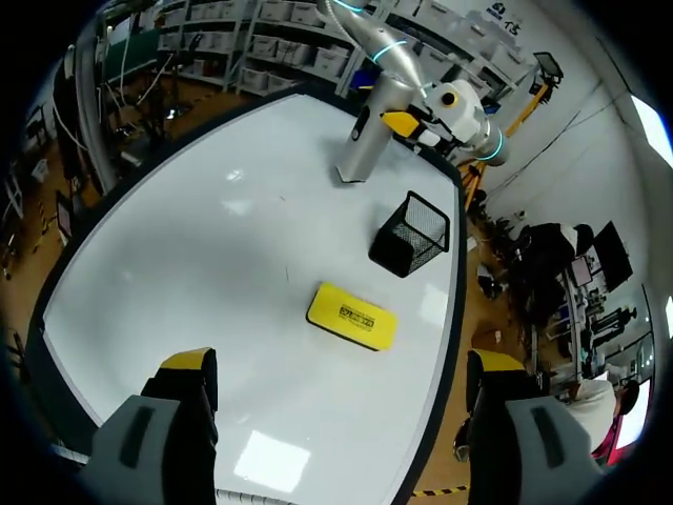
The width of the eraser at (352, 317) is 5.2 cm.
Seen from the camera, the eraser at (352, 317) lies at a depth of 25.5 cm.
